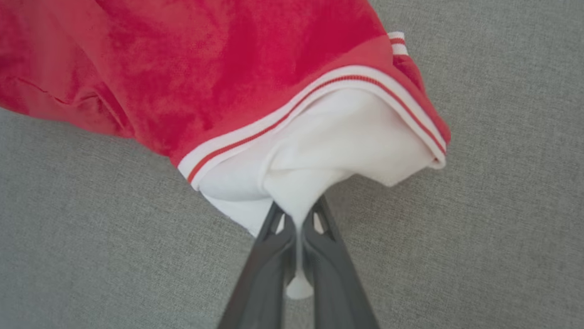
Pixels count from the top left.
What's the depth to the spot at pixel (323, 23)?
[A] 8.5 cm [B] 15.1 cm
[B] 15.1 cm
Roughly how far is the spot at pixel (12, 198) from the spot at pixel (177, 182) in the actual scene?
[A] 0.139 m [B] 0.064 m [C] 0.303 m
[A] 0.139 m
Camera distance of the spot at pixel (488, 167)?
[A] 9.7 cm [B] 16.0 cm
[B] 16.0 cm
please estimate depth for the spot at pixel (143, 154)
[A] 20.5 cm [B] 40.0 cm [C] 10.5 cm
[A] 20.5 cm
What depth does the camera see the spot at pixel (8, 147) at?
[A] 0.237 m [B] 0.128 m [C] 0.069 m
[A] 0.237 m
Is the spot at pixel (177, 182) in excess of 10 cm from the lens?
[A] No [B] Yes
[B] Yes
